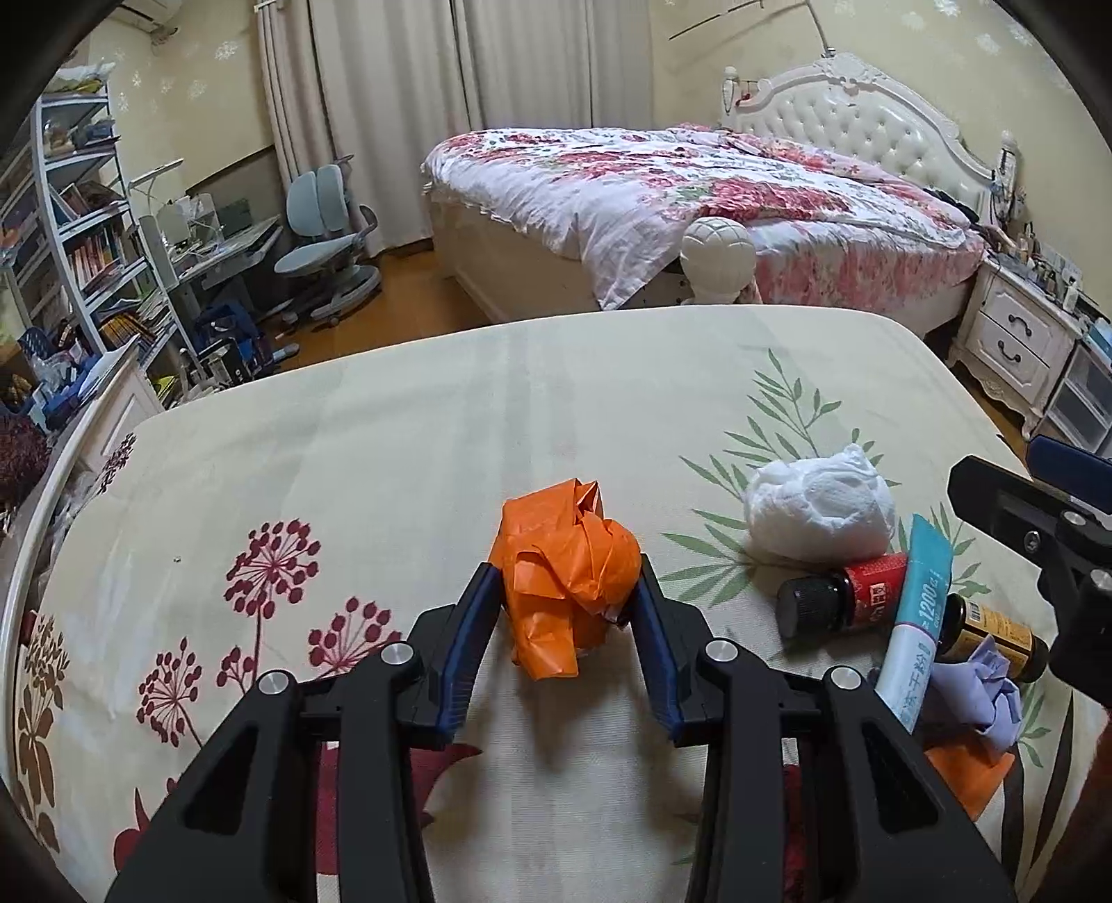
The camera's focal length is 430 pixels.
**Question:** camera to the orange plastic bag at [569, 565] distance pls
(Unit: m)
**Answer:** 0.097 m, roughly.

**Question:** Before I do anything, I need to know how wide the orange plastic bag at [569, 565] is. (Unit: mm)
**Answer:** About 34 mm, judging by the image.

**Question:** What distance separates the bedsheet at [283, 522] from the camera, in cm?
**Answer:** The depth is 17.3 cm.

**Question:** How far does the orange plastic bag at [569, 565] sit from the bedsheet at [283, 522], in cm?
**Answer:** That's roughly 15.5 cm.

